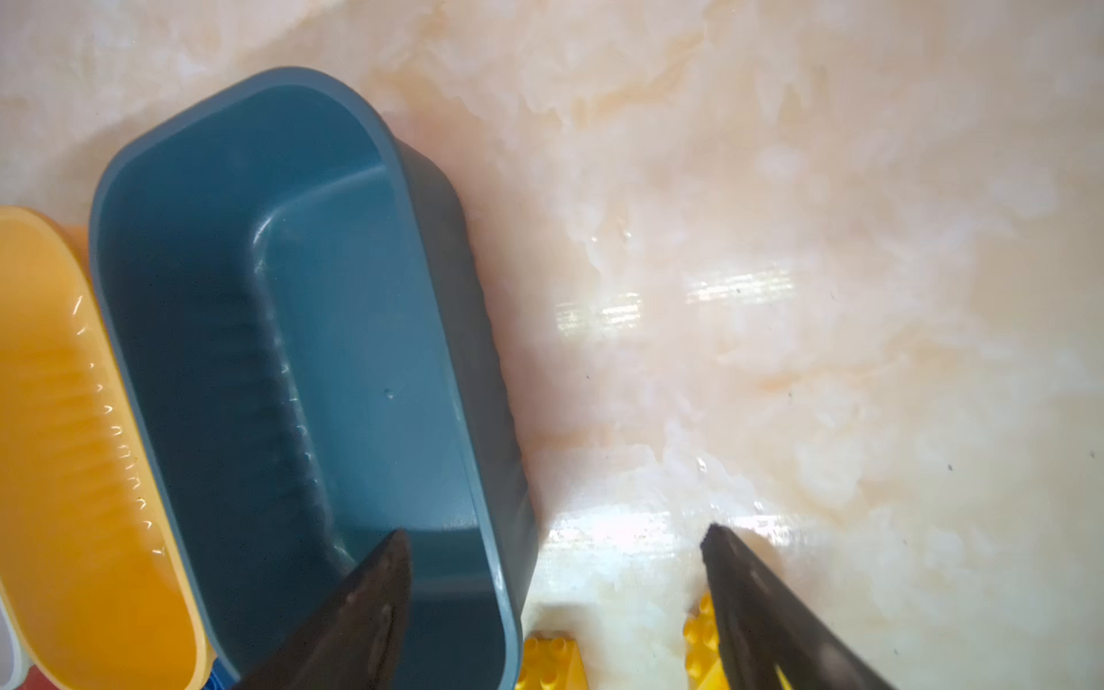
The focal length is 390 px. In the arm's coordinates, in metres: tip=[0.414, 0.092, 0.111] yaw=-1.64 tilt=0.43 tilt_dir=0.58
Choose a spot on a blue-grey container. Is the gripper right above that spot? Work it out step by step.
Blue-grey container: pixel (289, 293)
Going straight down, the gripper lands at: (606, 415)
Error right in the image ≈ -0.182 m
Error up in the image ≈ 0.054 m
Image right, in the arm's axes = (cos(yaw), sin(yaw)) = (cos(-1.64), sin(-1.64)) = (-0.069, -0.998)
Image up, in the arm's axes = (-sin(yaw), cos(yaw)) = (0.998, -0.069)
Move = error right * image right + error up * image up = -0.182 * (-0.069, -0.998) + 0.054 * (0.998, -0.069) = (0.066, 0.178) m
Target = tip + move = (0.414, 0.092) + (0.066, 0.178) = (0.480, 0.270) m
Length of the move = sqrt(0.066^2 + 0.178^2) = 0.190 m
Lined up (within 0.02 m)? 0.190 >= 0.02, so no
